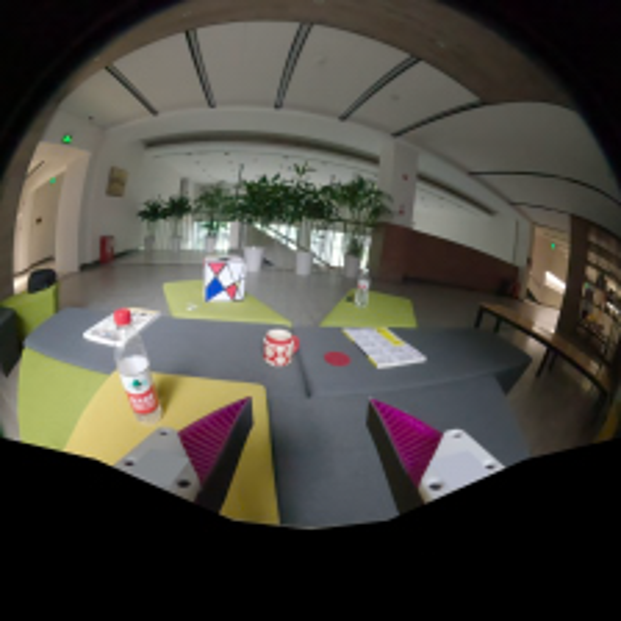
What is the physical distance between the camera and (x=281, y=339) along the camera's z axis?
70.8cm

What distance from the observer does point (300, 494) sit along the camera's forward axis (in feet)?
1.053

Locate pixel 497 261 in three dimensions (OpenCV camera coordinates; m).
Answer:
(5.582, -1.428, 5.519)

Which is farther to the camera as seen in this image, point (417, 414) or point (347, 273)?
point (347, 273)

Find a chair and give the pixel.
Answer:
(553, 336)

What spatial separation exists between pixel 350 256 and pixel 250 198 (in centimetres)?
206.9

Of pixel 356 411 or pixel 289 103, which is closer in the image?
pixel 356 411

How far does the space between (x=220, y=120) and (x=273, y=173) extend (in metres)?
4.374

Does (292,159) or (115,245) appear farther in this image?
(292,159)

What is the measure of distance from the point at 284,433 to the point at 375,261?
4.755 m

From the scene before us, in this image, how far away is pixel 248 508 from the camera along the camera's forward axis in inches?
10.03

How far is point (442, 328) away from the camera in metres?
1.235

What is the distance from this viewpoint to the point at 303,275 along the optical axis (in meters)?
4.315

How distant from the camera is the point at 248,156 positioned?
6074 mm

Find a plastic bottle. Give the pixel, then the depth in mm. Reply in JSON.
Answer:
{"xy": [140, 383], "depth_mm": 320}

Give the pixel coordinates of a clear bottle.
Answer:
(361,286)

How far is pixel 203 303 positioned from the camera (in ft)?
3.766

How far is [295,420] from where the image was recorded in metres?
0.510

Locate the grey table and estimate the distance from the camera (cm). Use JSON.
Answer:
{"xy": [320, 403], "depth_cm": 58.1}

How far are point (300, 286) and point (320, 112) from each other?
320.3 cm

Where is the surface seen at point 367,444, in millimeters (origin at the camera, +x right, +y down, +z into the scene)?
(121, 290, 453)
